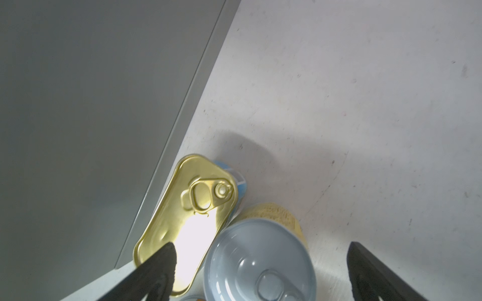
To center on the gold tin located at (196, 206), the arm must translate left.
Depth-wise, along the approach, the gold tin located at (196, 206) lies in front of the fingers by 1.5 inches.
